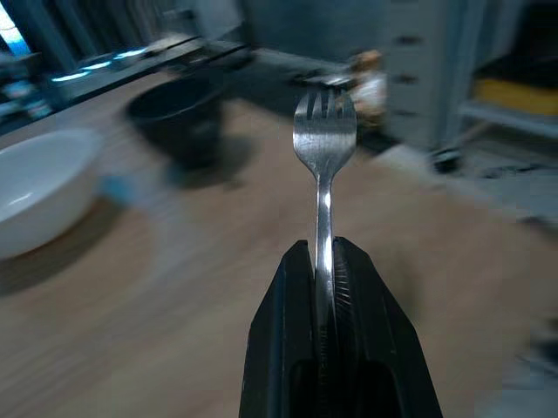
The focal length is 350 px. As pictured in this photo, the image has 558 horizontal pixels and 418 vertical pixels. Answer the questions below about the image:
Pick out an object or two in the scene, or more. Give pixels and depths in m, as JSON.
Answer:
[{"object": "shiny fork", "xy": [323, 148], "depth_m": 0.134}]

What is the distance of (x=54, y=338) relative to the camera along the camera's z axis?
207 mm

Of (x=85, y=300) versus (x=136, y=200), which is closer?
(x=85, y=300)

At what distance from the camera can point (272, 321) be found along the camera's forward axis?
0.231 ft

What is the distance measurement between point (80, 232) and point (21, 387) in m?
0.122

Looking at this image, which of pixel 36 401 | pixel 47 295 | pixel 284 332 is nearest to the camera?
pixel 284 332

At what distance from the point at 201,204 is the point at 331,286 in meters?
0.202

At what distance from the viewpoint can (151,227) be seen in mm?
267

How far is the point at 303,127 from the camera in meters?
0.143

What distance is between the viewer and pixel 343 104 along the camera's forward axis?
5.71 inches

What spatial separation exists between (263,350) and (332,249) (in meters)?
0.040

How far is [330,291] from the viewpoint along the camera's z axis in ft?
0.287

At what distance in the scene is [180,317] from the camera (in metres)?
0.197

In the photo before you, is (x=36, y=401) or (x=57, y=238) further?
(x=57, y=238)

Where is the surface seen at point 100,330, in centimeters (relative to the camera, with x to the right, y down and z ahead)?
(-10.2, 7.2, 20.3)

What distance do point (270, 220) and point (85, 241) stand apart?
0.482 feet

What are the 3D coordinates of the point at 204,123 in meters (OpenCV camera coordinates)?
(-0.059, -0.065, 0.281)

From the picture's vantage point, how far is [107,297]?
0.222 m
